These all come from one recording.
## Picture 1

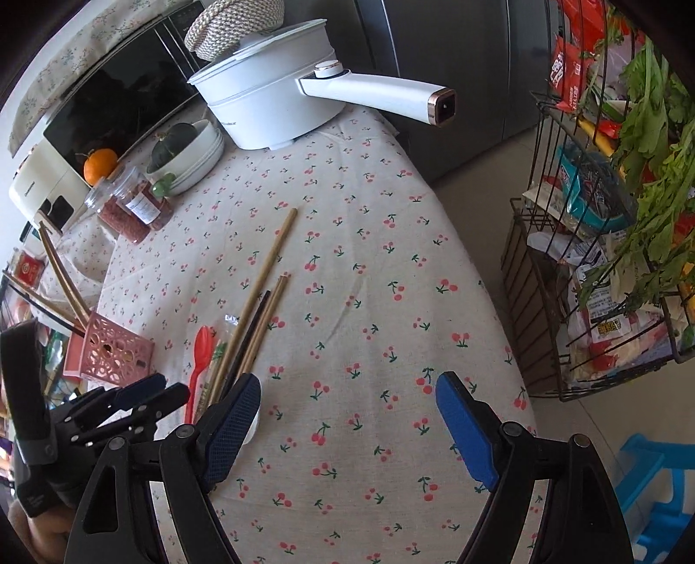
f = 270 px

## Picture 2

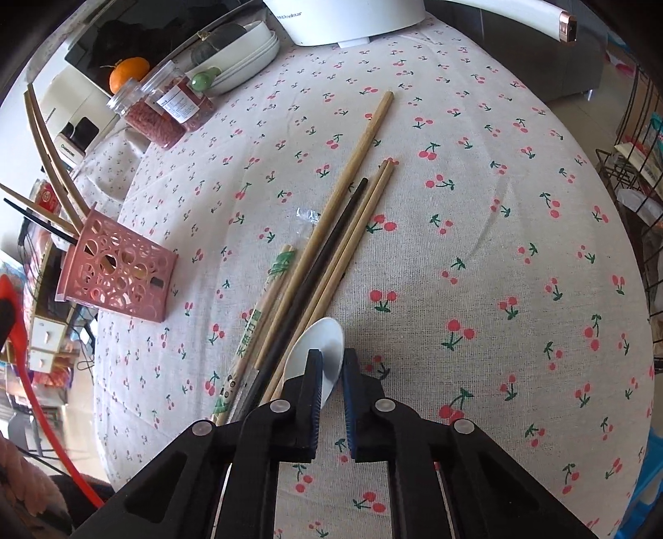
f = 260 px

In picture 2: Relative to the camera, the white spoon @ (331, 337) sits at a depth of 11.6 cm.
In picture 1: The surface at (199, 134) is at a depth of 32.8 cm.
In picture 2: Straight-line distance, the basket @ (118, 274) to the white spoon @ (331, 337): 17.5 cm.
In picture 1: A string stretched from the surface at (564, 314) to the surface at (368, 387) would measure 25.1 cm.
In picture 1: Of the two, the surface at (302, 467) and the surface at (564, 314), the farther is the surface at (564, 314).
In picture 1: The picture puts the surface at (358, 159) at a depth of 30.3 cm.
